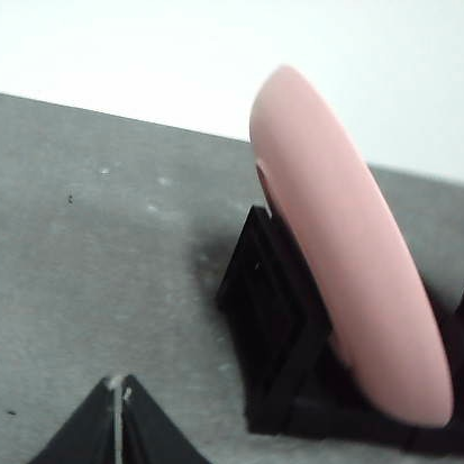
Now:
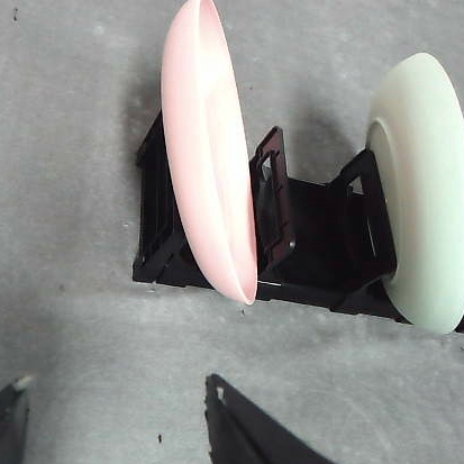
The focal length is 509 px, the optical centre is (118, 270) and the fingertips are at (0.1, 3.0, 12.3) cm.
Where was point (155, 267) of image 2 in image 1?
[280, 403]
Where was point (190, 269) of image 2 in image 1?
[328, 405]
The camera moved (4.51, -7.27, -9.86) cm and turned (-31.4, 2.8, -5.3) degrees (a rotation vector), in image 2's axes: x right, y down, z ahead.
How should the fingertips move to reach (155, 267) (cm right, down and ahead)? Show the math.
Same point in image 1: (280, 403)
Lens distortion: small
Without the rotation = (280, 403) rotated by (31.4, -2.8, 5.3) degrees = (253, 131)
Disparity in y = 131 - 267 = -136 px
Pixels from centre = 131 - 270 = -139 px
Depth = (focal length · move down - pixels from centre · move ahead) / disparity = (509 · (-7.27) - (-139) · (-9.86)) / (-136) = (-3700.43 - 1370.54) / (-136) = -5070.97 / (-136) = 37.3 cm
Right of the camera = (x - centre x) · depth / focal length = (155 - 118) · 37.3 / 509 = 2.7 cm
Down from the camera = (y - centre y) · depth / focal length = (267 - 270) · 37.3 / 509 = -0.2 cm
Offset = (right, down, depth) - fingertips = (2.7, -0.2, 37.3) - (0.1, 3.0, 12.3) = (2.6, -3.2, 25.0) cm
Would the fingertips close on that exact spot? no
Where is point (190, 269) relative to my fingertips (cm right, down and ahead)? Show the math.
Same point in image 1: (328, 405)
Lens distortion: small
Without the rotation = (328, 405) rotated by (31.4, -2.8, 5.3) degrees = (299, 137)
Disparity in y = 137 - 269 = -132 px
Pixels from centre = 137 - 270 = -133 px
Depth = (focal length · move down - pixels from centre · move ahead) / disparity = (509 · (-7.27) - (-133) · (-9.86)) / (-132) = (-3700.43 - 1311.38) / (-132) = -5011.81 / (-132) = 38.0 cm
Right of the camera = (x - centre x) · depth / focal length = (190 - 118) · 38.0 / 509 = 5.4 cm
Down from the camera = (y - centre y) · depth / focal length = (269 - 270) · 38.0 / 509 = -0.1 cm
Offset = (right, down, depth) - fingertips = (5.4, -0.1, 38.0) - (0.1, 3.0, 12.3) = (5.3, -3.1, 25.7) cm
Would the fingertips close on that exact spot? no
